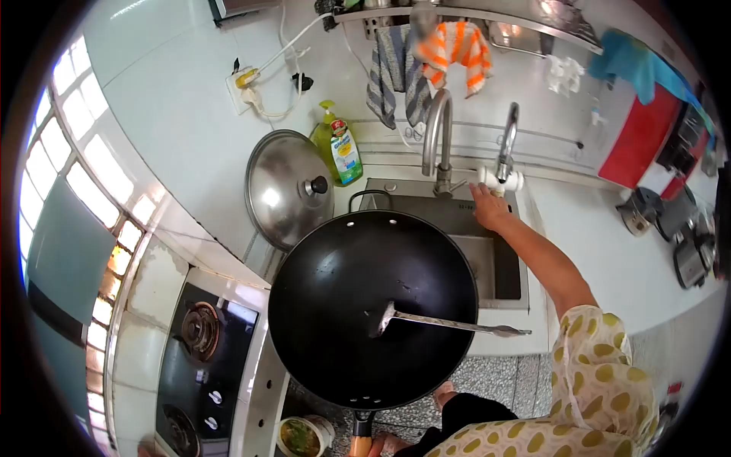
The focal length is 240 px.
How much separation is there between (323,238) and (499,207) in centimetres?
36.9

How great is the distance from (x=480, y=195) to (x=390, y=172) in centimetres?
39.1

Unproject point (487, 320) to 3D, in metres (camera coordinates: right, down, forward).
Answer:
(0.262, 0.237, 0.485)

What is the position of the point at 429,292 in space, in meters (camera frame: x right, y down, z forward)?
(0.094, 0.131, 0.414)

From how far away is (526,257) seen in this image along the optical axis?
33.7 centimetres

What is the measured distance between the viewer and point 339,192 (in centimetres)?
77.5

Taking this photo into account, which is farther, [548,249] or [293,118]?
[293,118]

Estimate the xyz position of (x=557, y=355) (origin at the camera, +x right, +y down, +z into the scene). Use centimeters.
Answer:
(21.0, 15.7, 18.1)

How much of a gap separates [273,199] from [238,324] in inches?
15.04

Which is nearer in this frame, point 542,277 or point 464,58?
point 542,277

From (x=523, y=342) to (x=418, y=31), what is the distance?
0.720 m

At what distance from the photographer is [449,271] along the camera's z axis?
1.295 ft

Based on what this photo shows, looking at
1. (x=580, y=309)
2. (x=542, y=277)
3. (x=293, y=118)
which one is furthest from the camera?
(x=293, y=118)

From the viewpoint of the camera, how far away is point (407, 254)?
1.453 ft

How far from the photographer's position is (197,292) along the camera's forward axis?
0.959 m

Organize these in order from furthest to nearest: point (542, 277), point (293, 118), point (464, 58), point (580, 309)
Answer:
point (293, 118) > point (464, 58) > point (542, 277) > point (580, 309)

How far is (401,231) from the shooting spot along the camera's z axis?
460 mm

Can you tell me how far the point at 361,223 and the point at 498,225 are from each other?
10.86 inches

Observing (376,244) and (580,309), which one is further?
(376,244)

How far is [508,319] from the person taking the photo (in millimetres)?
470

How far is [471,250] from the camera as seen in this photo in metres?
0.816

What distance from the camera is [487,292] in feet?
2.466

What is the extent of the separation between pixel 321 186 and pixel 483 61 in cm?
44.8
